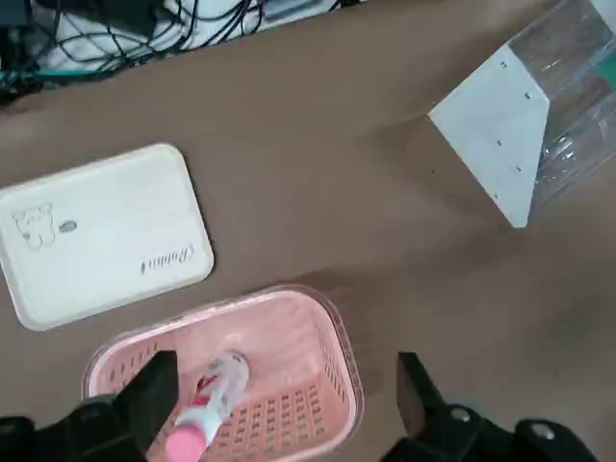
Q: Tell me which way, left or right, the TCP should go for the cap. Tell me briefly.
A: left
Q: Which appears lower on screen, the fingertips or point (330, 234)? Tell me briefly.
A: In the photo, the fingertips appear lower than point (330, 234).
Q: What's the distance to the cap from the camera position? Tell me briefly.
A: Maybe 36.8 cm.
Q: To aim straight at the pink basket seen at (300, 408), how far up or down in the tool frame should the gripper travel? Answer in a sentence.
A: Jog 23.3 cm down.
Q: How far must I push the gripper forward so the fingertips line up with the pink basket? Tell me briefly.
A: About 33.4 cm.
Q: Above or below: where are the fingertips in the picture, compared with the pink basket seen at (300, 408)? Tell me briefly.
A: In the picture, the fingertips are above the pink basket seen at (300, 408).
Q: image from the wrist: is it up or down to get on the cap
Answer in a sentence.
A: It has to go down to point at the cap.
